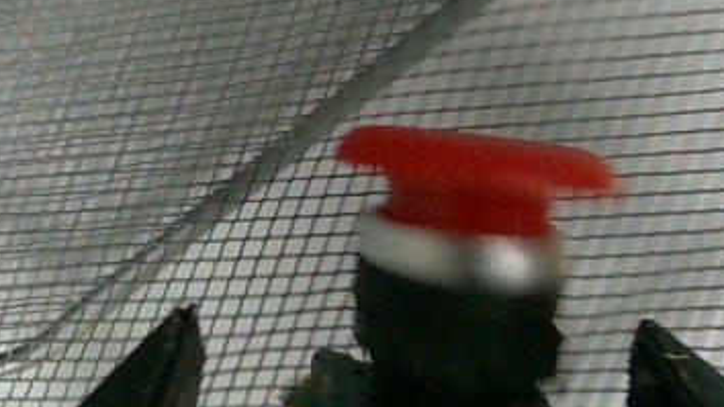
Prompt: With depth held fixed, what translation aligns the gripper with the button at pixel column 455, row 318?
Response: You point straight at the button at pixel column 455, row 318 after moving 0.7 cm right and 0.1 cm down.

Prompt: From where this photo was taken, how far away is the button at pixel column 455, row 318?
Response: The depth of the button at pixel column 455, row 318 is 10.2 cm.

